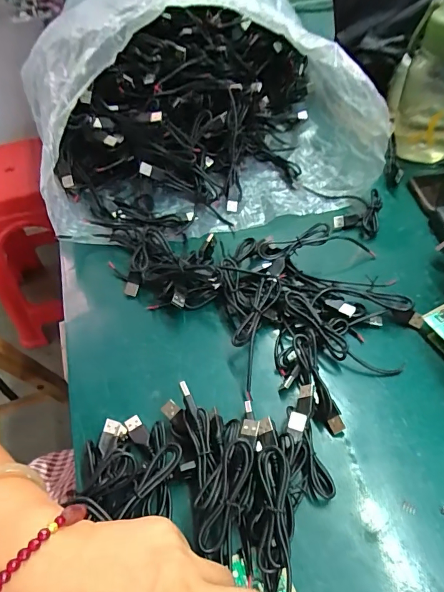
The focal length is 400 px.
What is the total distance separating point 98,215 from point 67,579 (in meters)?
0.431

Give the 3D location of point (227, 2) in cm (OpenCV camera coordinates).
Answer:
(0.8, -24.6, 40.9)

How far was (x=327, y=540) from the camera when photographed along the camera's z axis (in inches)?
9.94

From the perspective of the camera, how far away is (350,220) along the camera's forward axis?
49.7 centimetres

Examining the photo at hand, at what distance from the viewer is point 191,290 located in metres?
0.419

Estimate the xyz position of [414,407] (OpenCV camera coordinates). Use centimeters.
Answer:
(16.8, 10.0, 32.3)

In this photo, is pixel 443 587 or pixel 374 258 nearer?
pixel 443 587

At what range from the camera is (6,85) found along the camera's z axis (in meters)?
1.229

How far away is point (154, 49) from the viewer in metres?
0.565

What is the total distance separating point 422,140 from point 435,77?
0.088 meters

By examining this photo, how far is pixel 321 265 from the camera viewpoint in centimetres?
47.0

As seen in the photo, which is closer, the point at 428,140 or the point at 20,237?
the point at 428,140

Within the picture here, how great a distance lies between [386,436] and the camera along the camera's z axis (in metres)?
0.305

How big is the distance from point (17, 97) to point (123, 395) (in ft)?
3.869

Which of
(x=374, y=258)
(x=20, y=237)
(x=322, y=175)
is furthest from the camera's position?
(x=20, y=237)

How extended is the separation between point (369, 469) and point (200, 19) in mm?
597

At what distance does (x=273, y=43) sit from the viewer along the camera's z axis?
0.631 m

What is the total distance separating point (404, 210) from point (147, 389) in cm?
39.7

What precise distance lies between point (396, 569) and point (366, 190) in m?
0.430

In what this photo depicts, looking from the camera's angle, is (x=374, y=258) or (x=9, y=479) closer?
(x=9, y=479)

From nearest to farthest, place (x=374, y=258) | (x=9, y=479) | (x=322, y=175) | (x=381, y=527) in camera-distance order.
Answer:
(x=9, y=479) < (x=381, y=527) < (x=374, y=258) < (x=322, y=175)

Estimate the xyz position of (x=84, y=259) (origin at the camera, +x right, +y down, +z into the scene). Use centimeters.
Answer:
(-15.4, -3.1, 47.9)

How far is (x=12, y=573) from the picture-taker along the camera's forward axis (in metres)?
0.177
